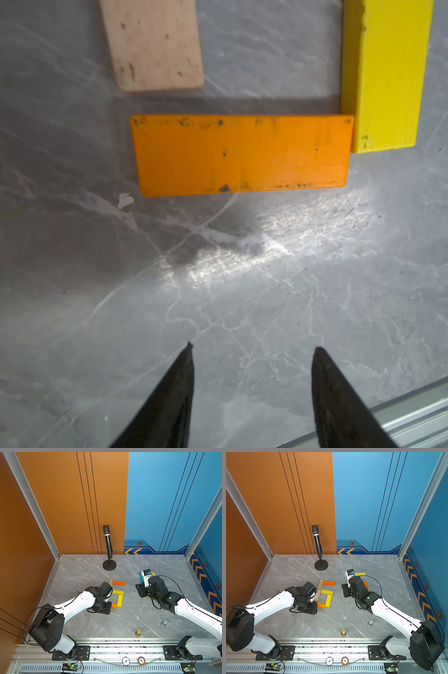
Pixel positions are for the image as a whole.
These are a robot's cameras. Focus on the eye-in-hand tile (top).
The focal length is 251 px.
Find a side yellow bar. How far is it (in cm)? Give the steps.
Pixel: (385, 74)
Endpoints: (341, 74), (424, 77)
Size in the image = sqrt((424 - 341)^2 + (77 - 74)^2) = 83 px
Actual size: about 3.3 cm
Distance = focal length * actual size / size in the image = 251 * 3.3 / 83 = 10.0 cm
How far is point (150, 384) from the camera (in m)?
0.144
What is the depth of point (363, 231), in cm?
13.8
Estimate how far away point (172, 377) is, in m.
0.076
